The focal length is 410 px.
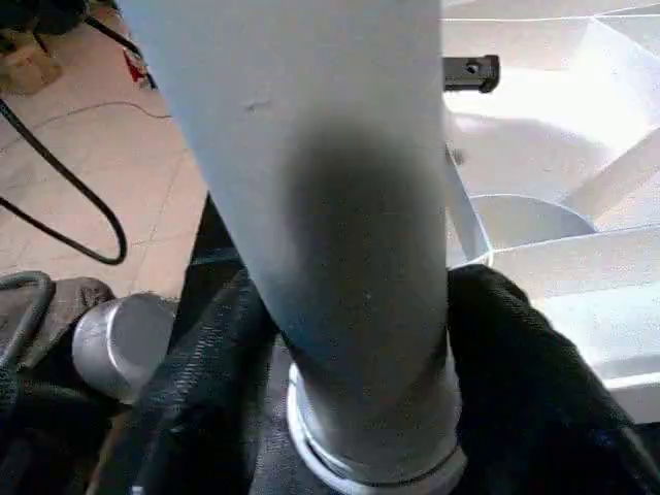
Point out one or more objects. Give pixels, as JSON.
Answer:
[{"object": "upright leg", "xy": [308, 205]}]

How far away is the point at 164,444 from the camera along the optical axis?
2.36 inches
